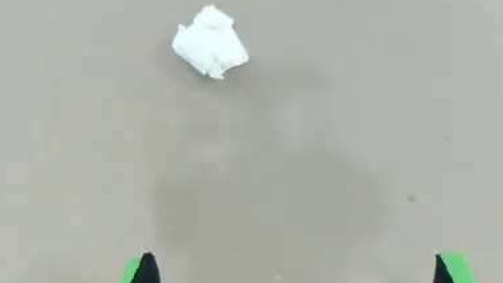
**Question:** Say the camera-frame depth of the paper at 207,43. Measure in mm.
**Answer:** Depth: 325 mm.

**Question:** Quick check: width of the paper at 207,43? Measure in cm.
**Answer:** I'd put it at 3.8 cm.

